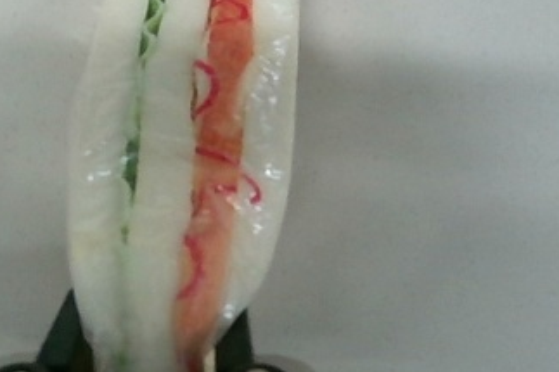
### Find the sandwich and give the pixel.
x=189, y=151

